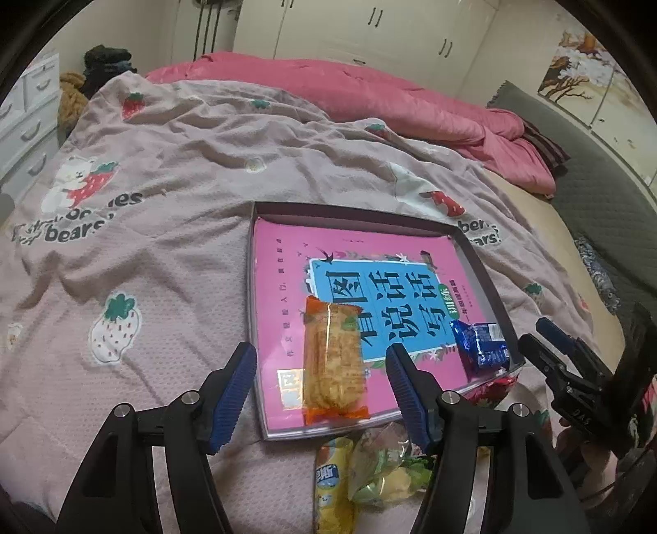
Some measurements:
<question>Pick the nearer of the shallow grey tray at (481, 272) and the yellow packet at (333, 489).</question>
<answer>yellow packet</answer>
<question>How far from the blue snack packet at (481, 345) is the pink strawberry-print blanket at (164, 246) in centimetres? Digits only.</question>
<answer>34.0</answer>
<question>From this vantage point, how far off is the orange cracker packet at (334, 362) in centimetres? Digits only.</question>
<answer>18.2</answer>
